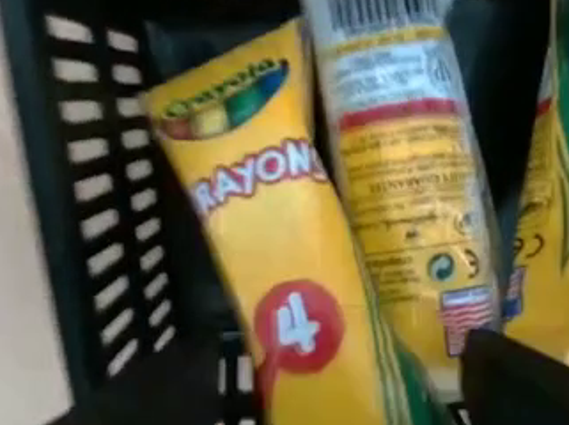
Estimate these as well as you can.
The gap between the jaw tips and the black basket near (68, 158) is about 58 millimeters.
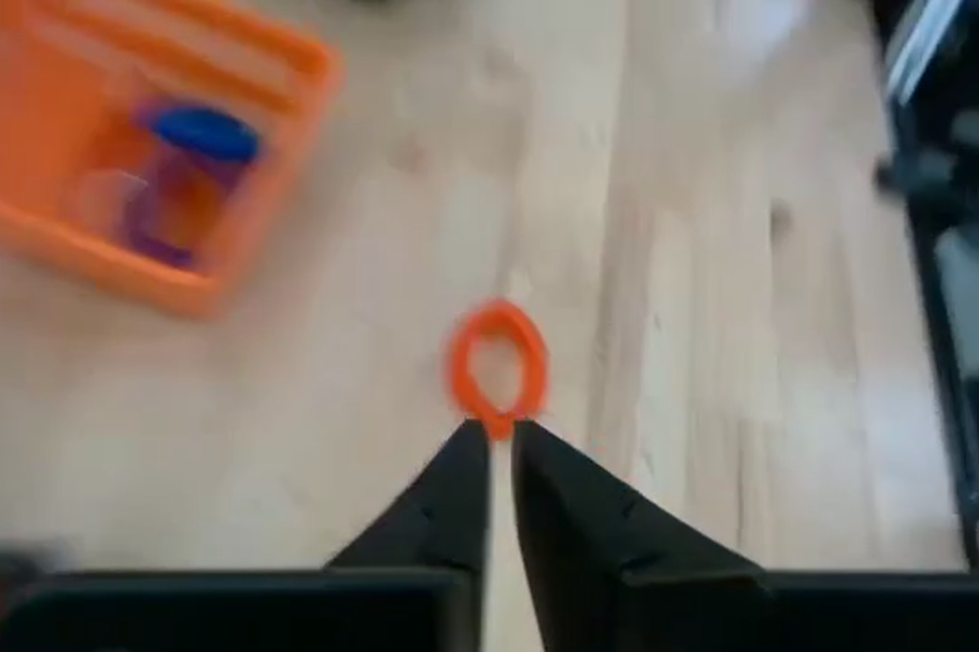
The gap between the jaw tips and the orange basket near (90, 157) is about 231 millimeters.
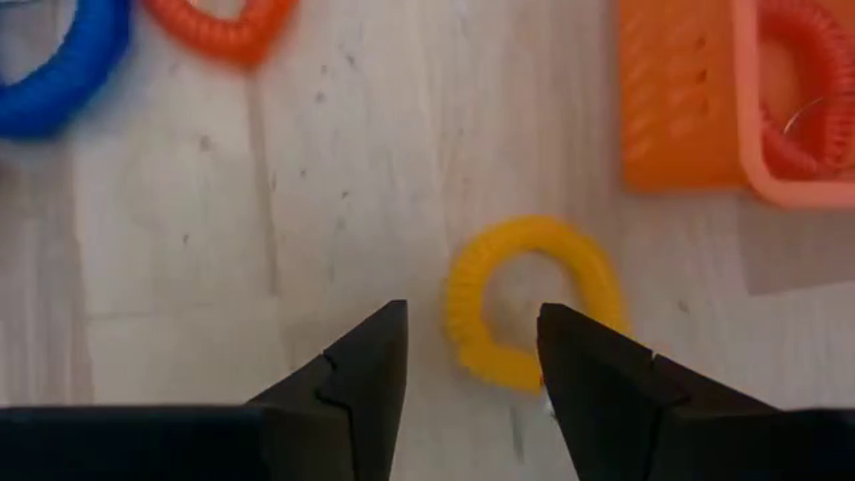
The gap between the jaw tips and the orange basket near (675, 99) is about 70 millimeters.
